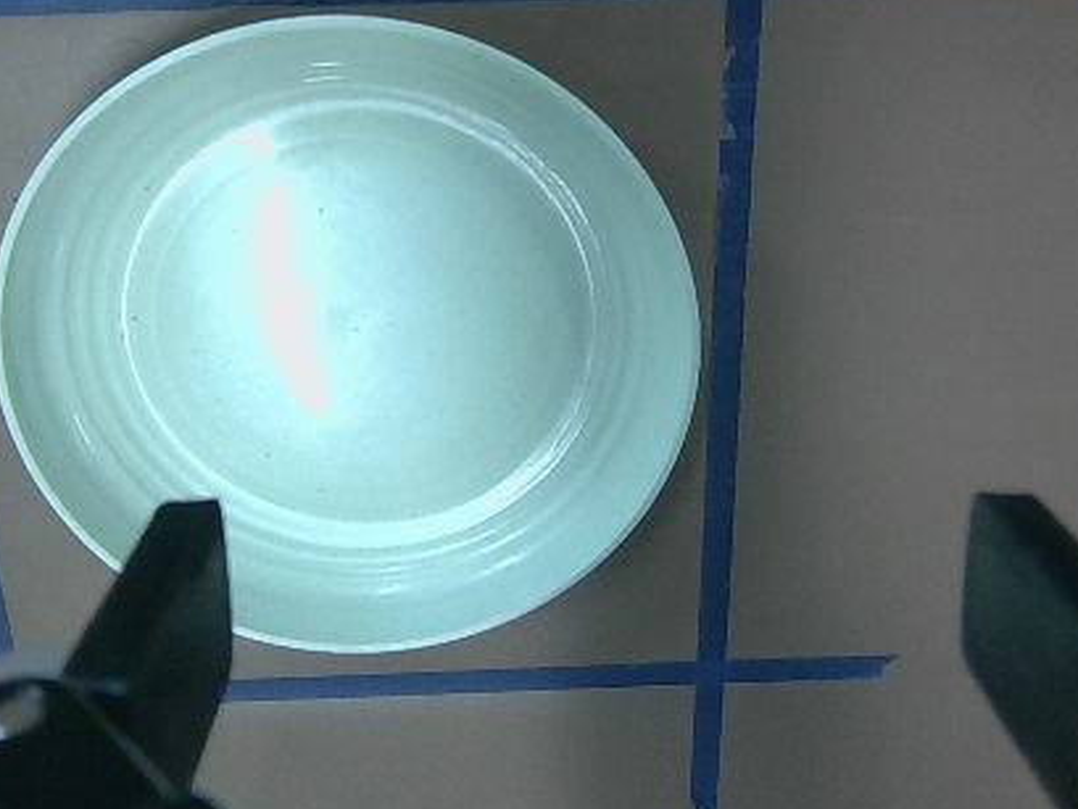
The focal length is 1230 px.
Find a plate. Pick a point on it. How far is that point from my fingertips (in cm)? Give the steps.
Where the fingertips would meet: at (594, 525), depth ≈ 15.9 cm
Plate: at (341, 280), depth ≈ 35.7 cm
Ahead = object depth - fingertip depth = 35.7 - 15.9 = 19.8 cm
Right of the fingertips ≈ -5.9 cm
Down from the fingertips ≈ -2.3 cm
Total distance = √(ahead² + right² + down²) = √(19.8² + (-5.9)² + (-2.3)²) = 20.8 cm
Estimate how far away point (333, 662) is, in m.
0.413
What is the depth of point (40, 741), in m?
0.095
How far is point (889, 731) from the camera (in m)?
0.430
